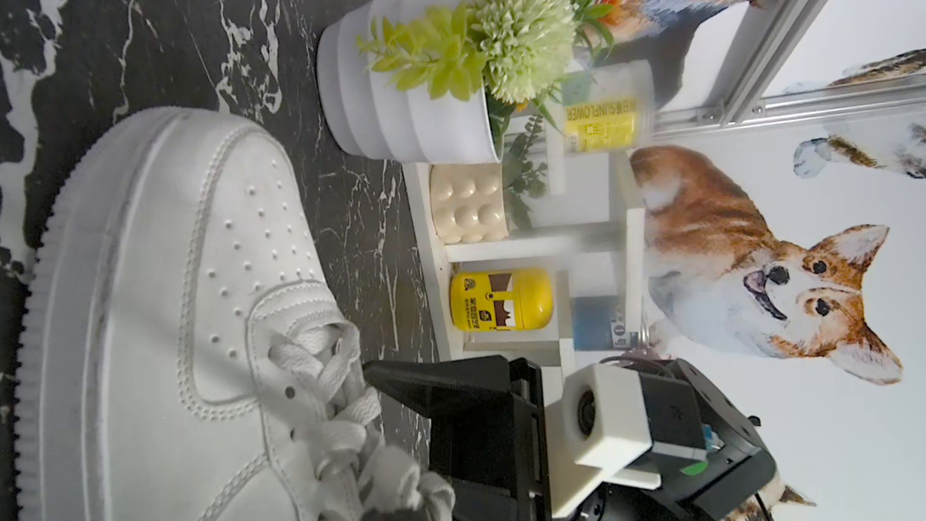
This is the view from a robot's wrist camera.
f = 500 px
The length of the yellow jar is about 12.5 cm.
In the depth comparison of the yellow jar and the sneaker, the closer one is the sneaker.
